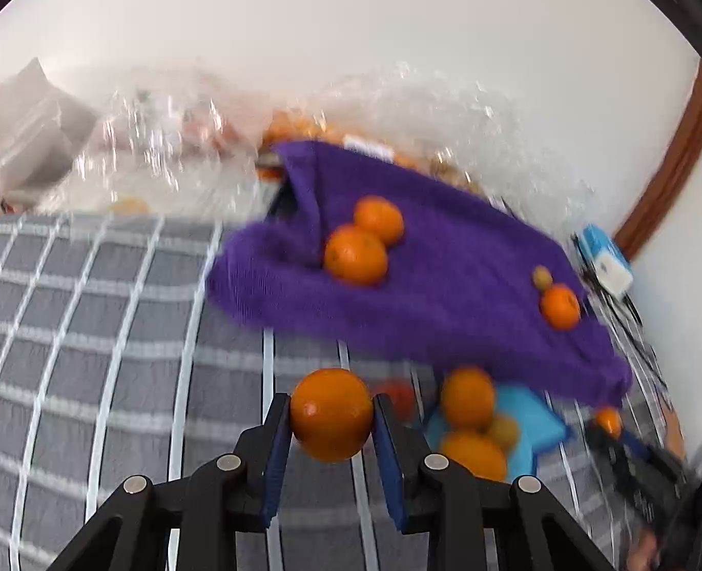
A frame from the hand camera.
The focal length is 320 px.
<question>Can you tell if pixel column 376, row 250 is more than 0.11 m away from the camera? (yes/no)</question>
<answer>yes</answer>
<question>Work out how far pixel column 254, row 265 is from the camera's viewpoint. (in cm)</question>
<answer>15 cm</answer>
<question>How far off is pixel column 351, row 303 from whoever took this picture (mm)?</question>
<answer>158 mm</answer>
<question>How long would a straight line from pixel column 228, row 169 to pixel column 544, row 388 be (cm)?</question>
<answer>30 cm</answer>
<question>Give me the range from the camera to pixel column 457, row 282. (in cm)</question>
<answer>25 cm</answer>
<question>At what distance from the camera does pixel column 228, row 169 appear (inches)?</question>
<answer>9 in</answer>
